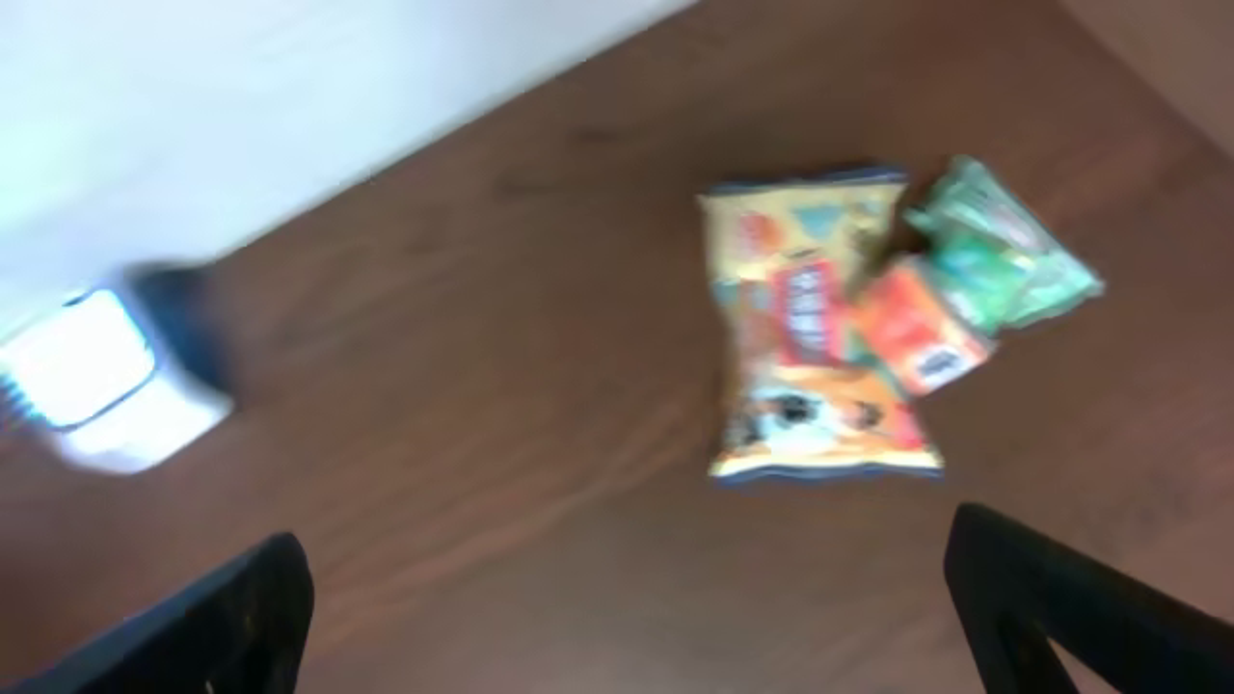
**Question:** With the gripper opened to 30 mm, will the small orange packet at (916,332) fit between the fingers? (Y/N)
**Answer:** N.

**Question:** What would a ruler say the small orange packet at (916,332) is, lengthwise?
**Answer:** 73 mm.

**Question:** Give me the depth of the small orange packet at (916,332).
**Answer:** 371 mm.

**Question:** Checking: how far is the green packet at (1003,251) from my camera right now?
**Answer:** 394 mm.

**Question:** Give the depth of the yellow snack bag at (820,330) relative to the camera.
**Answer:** 416 mm.

